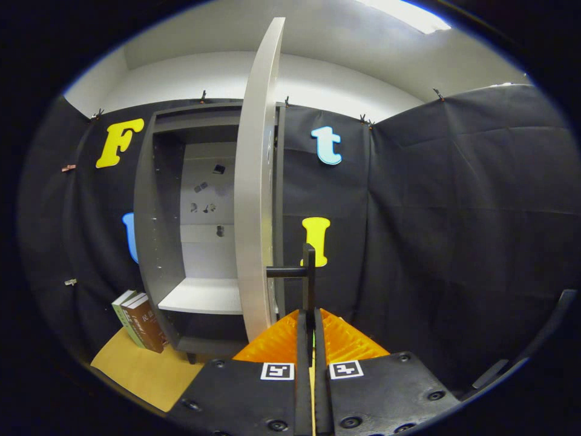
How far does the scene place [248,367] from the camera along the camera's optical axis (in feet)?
0.19

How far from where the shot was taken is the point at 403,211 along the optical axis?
3.205ft

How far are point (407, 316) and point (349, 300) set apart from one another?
18.33 inches

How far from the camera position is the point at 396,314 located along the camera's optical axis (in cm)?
97.3

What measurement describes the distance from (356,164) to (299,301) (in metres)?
1.08

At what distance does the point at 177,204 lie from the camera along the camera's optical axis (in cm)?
66.3

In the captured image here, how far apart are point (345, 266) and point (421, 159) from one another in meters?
0.89

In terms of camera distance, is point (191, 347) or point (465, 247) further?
point (465, 247)

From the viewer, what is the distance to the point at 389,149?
1057 millimetres

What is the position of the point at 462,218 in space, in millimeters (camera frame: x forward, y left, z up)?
(597, -711, 6)

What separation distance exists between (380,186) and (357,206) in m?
0.22

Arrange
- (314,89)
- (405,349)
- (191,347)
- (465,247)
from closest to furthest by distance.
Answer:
(191,347) < (465,247) < (405,349) < (314,89)

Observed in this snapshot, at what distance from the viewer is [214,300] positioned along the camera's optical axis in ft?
1.64

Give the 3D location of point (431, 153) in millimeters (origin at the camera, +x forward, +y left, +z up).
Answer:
(723, -661, 365)

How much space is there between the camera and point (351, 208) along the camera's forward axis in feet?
3.98

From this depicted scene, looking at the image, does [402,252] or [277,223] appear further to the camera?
[402,252]

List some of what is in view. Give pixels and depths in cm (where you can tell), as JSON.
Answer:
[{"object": "white shelf", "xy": [206, 297], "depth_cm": 51.9}, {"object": "cabinet door", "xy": [256, 181]}, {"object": "books", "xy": [139, 320]}, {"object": "tabletop", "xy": [147, 369]}]

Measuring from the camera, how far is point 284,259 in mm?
1127
